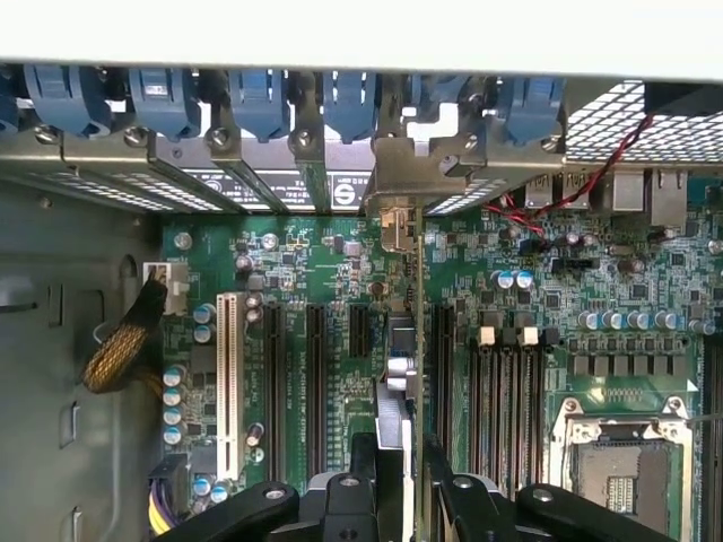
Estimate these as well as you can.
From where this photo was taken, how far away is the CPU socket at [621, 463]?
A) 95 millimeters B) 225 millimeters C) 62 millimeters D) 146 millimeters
B) 225 millimeters
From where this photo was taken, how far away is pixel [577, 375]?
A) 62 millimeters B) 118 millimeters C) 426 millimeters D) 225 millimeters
D) 225 millimeters
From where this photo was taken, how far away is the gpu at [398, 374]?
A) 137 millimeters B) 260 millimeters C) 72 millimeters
A) 137 millimeters
